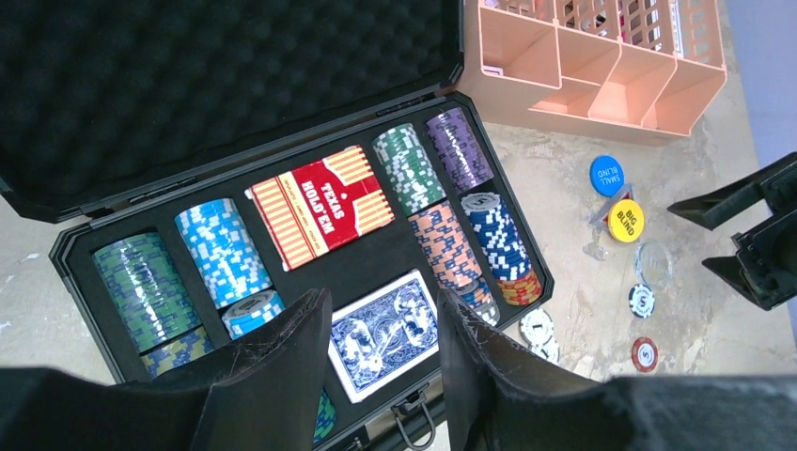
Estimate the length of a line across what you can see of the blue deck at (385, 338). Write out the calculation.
Physical span ≈ 6.5 cm
Edges: (363, 297), (404, 372)
Span in pixels = √((404 − 363)² + (372 − 297)²) = 85 px
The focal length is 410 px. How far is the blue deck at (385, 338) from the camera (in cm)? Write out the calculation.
Distance from the camera = focal length × physical span / span in pixels = 410 × 6.5 / 85 = 31.4 cm
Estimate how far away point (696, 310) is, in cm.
51.4
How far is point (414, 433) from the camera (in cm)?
33.8
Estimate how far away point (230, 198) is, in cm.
28.3
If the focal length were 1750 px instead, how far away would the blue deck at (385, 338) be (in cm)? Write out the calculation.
Distance from the camera = focal length × physical span / span in pixels = 1750 × 6.5 / 85 = 133.8 cm
